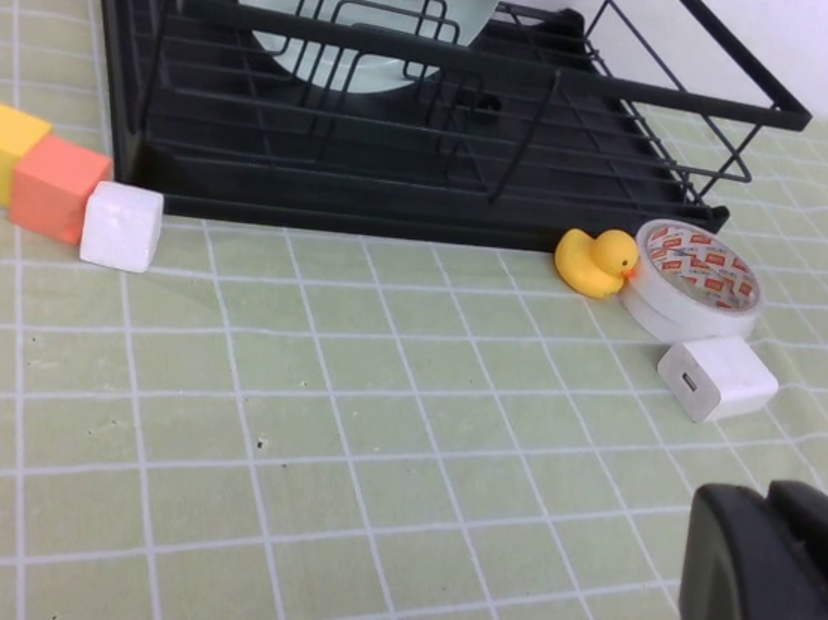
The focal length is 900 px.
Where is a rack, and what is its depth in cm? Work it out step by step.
Pixel: (229, 131)
Edge pixels: (111, 100), (797, 100)
Size in the image = 797 - 111 = 686 px
True size ≈ 45.0 cm
Distance = focal length · true size / size in the image = 900 · 45.0 / 686 = 59.0 cm
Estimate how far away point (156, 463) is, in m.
0.397
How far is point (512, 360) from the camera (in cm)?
52.8
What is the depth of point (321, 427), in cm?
44.3
